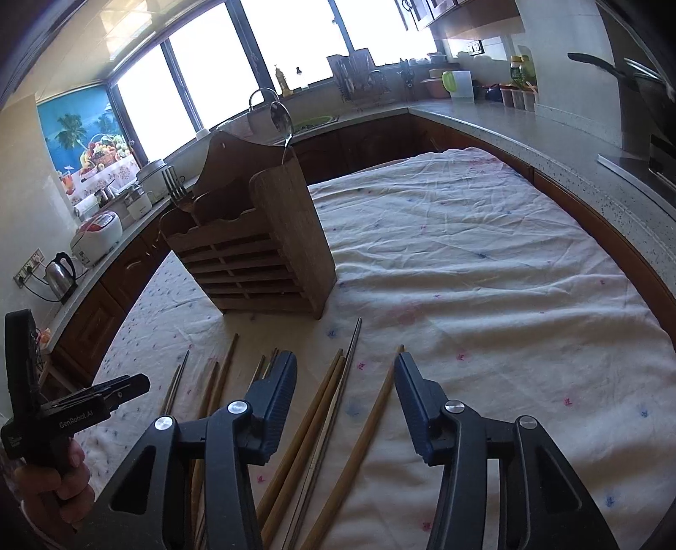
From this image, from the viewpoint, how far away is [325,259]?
25.4 cm

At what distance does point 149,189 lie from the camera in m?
1.366

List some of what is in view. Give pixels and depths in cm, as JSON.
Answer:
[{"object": "single stick", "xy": [372, 427], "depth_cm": 15.3}, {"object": "fork", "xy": [175, 191], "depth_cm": 22.9}]

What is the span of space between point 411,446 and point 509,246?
215 mm

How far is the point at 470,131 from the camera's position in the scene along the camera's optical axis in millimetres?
479

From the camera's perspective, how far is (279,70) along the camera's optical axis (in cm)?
122.8

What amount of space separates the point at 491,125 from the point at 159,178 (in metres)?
1.975

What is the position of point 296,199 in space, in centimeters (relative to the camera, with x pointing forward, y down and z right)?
(20.3, -7.5, -3.9)

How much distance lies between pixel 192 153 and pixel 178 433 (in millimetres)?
2202

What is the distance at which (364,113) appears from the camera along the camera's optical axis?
1.090 meters

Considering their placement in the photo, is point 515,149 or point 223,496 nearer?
point 223,496

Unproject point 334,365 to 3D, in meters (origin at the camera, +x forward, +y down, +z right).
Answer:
(0.198, 0.059, -0.007)

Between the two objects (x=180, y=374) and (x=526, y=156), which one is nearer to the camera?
(x=180, y=374)

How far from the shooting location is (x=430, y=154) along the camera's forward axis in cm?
47.1

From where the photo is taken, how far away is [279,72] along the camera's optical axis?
4.054 feet

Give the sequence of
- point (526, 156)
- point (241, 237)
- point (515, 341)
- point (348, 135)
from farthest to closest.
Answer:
point (348, 135) → point (526, 156) → point (241, 237) → point (515, 341)

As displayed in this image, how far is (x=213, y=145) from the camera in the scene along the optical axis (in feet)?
0.678

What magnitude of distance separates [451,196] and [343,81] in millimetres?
1363
